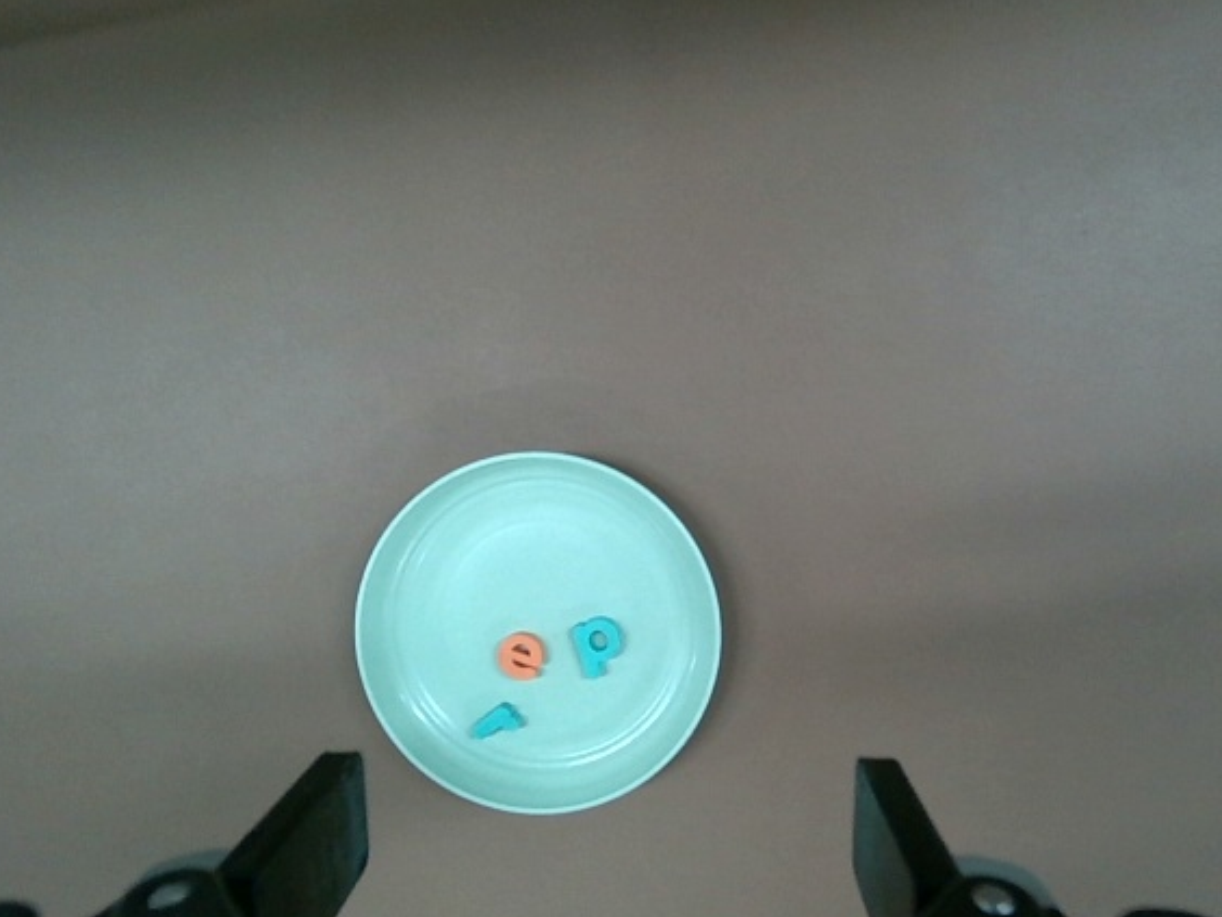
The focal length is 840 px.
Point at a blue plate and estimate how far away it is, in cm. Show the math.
Location: (544, 545)
Edges: (356, 633), (720, 633)
Size in pixels = 720 − 356 = 364 px
Real size ≈ 19.9 cm
Depth = focal length × real size / size in pixels = 840 × 19.9 / 364 = 45.9 cm
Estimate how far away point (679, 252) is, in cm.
46.4
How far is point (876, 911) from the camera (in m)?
0.132
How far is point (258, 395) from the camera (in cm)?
47.5
